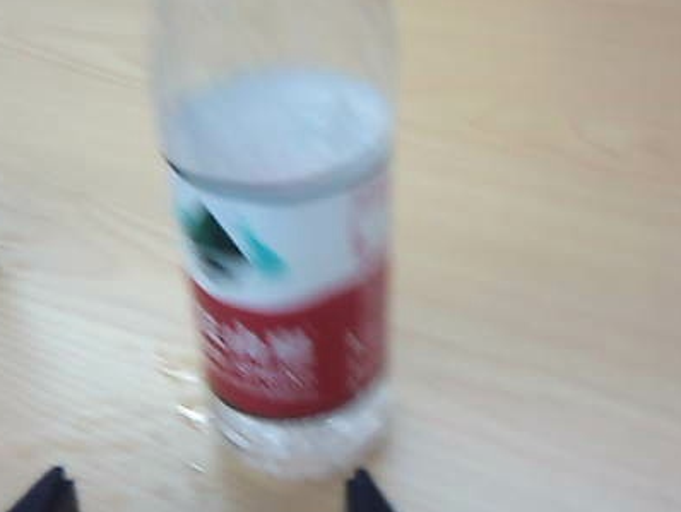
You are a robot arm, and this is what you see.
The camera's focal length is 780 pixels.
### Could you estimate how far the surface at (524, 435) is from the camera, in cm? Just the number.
28.7

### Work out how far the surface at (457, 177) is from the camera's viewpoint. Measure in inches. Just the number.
16.2

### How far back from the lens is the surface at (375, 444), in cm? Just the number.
28.2

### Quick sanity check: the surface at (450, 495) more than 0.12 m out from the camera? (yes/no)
Yes.

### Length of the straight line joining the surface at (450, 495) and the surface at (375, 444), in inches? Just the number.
1.2

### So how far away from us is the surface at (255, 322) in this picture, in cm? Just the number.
21.7

